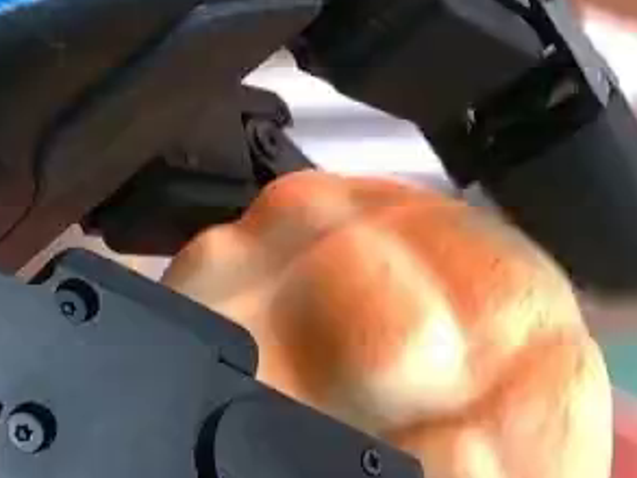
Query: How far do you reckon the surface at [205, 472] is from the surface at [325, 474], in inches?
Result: About 0.5 in, straight-line.
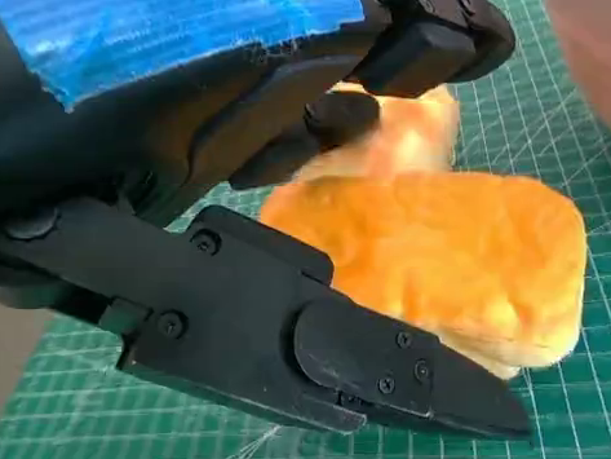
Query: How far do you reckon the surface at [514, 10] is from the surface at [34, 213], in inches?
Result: About 12.4 in, straight-line.
